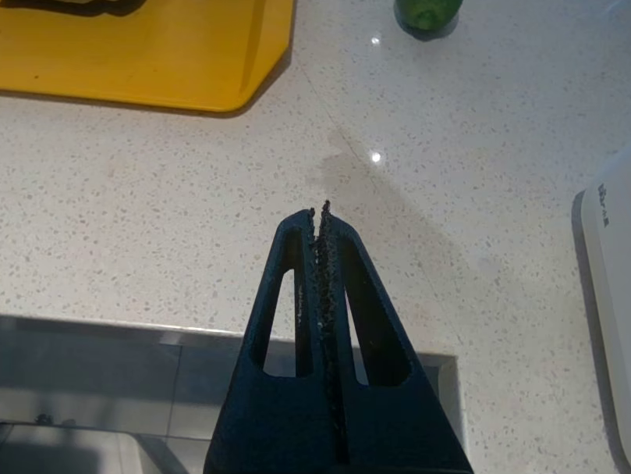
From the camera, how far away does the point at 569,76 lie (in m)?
0.49

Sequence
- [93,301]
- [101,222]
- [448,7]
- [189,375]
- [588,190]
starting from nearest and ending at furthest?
[93,301], [101,222], [588,190], [448,7], [189,375]

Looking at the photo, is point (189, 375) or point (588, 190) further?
point (189, 375)

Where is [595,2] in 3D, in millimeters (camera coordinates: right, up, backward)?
(280, 236, -540)

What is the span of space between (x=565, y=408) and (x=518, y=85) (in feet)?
0.93

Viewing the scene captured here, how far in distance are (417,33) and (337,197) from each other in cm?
20.2

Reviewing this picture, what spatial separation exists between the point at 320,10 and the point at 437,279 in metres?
0.29

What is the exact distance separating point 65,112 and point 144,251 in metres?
0.15

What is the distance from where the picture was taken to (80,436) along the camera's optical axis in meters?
0.98

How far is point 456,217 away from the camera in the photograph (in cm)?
40.6

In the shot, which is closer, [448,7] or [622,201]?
[622,201]

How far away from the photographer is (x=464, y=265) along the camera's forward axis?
388 millimetres

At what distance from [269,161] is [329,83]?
10.0 cm

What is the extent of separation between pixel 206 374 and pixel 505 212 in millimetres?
880

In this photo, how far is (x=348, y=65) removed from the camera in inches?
18.28

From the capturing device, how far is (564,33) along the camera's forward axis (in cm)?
51.5

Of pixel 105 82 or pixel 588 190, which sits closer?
pixel 588 190

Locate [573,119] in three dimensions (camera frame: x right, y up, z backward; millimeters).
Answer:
(226, 104, -468)

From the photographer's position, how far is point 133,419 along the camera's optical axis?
1.05m

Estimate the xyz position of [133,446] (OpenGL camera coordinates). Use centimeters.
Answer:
(-37.7, -43.3, -98.7)

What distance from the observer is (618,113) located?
0.48 metres

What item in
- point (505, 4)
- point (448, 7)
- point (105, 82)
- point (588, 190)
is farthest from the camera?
point (505, 4)

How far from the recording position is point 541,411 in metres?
0.35
